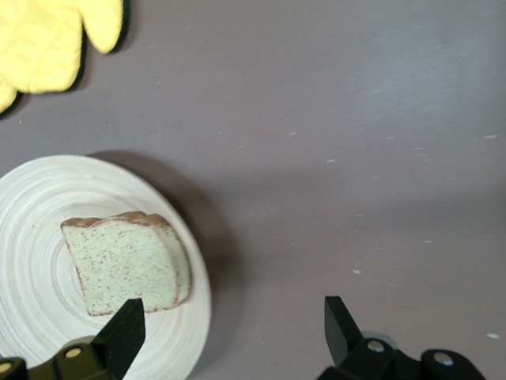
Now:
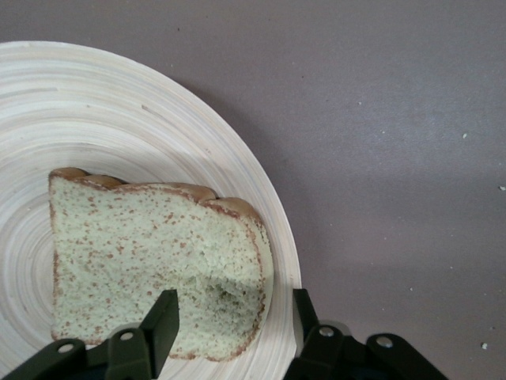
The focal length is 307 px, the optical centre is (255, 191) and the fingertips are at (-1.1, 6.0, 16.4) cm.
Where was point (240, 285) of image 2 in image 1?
[163, 263]
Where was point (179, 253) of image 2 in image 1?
[131, 252]
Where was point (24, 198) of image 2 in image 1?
[56, 240]
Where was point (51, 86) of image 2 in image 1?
[48, 178]
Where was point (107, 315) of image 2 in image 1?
[110, 295]
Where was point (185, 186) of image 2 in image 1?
[124, 214]
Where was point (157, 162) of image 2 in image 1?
[112, 203]
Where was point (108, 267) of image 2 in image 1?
[102, 269]
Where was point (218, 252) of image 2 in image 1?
[147, 247]
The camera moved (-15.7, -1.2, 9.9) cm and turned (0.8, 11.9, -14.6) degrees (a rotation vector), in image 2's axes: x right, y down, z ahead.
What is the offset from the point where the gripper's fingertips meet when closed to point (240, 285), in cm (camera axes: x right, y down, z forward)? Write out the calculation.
Match in image 1: (163, 263)
Lens distortion: small
Without the rotation = (163, 263) rotated by (-0.8, -11.9, 14.6) degrees = (70, 238)
Disparity in x = 70 - 240 = -170 px
Pixels from centre = 70 - 255 = -185 px
Depth = (focal length * move right - pixels from centre * move ahead) / disparity = (307 * (-15.7) - (-185) * 9.9) / (-170) = (-4819.9 - (-1831.5)) / (-170) = -2988.4 / (-170) = 17.6 cm
Right of the camera = (x - centre x) * depth / focal length = (240 - 255) * 17.6 / 307 = -0.9 cm
Down from the camera = (y - centre y) * depth / focal length = (285 - 191) * 17.6 / 307 = 5.4 cm
From the fingertips = (right, down, depth) - fingertips = (-0.9, 5.4, 17.6) - (-1.1, 6.0, 16.4) = (0.2, -0.6, 1.2) cm
Would closing now pinch that exact spot? maybe
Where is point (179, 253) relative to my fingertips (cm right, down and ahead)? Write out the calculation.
Match in image 1: (131, 252)
Lens distortion: small
Without the rotation = (131, 252) rotated by (-0.8, -11.9, 14.6) degrees = (35, 218)
Disparity in x = 35 - 179 = -144 px
Pixels from centre = 35 - 255 = -220 px
Depth = (focal length * move right - pixels from centre * move ahead) / disparity = (307 * (-15.7) - (-220) * 9.9) / (-144) = (-4819.9 - (-2178)) / (-144) = -2641.9 / (-144) = 18.3 cm
Right of the camera = (x - centre x) * depth / focal length = (179 - 255) * 18.3 / 307 = -4.5 cm
Down from the camera = (y - centre y) * depth / focal length = (253 - 191) * 18.3 / 307 = 3.7 cm
From the fingertips = (right, down, depth) - fingertips = (-4.5, 3.7, 18.3) - (-1.1, 6.0, 16.4) = (-3.4, -2.3, 1.9) cm
Would closing now pinch that exact spot? no
